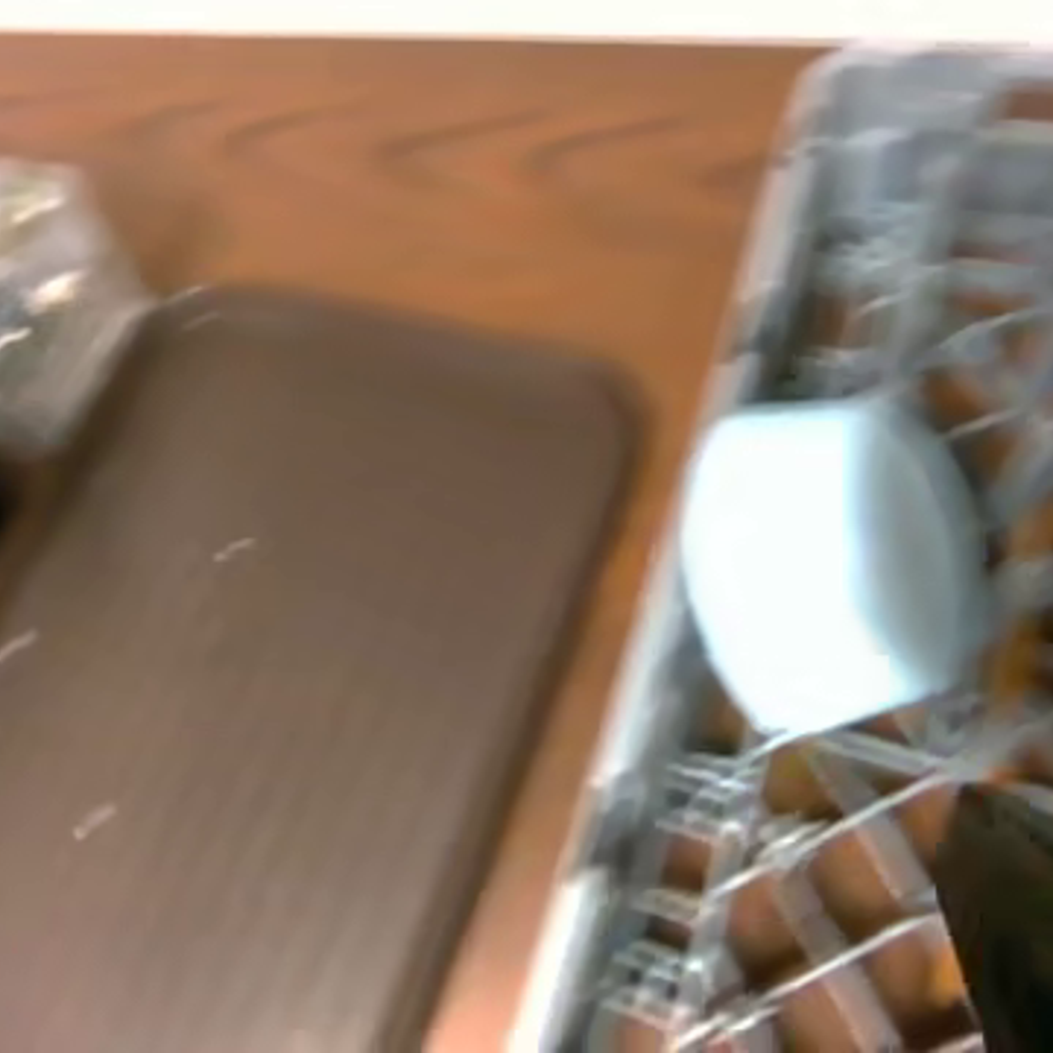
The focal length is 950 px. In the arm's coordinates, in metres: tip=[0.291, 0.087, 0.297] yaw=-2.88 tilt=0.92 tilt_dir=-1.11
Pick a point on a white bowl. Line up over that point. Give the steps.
White bowl: pixel (820, 557)
Where the gripper would land: (661, 963)
Gap right in the image ≈ 0.064 m
Gap up in the image ≈ 0.108 m
Image right, in the arm's axes = (cos(yaw), sin(yaw)) = (cos(-2.88), sin(-2.88)) = (-0.966, -0.259)
Image up, in the arm's axes = (-sin(yaw), cos(yaw)) = (0.259, -0.966)
Move = gap right * image right + gap up * image up = 0.064 * (-0.966, -0.259) + 0.108 * (0.259, -0.966) = (-0.034, -0.121) m
Goal = tip + move = (0.291, 0.087) + (-0.034, -0.121) = (0.257, -0.034) m
Distance to move = sqrt((-0.034)^2 + (-0.121)^2) = 0.126 m
Lined up before the move (within 0.02 m)? 0.126 >= 0.02, so no
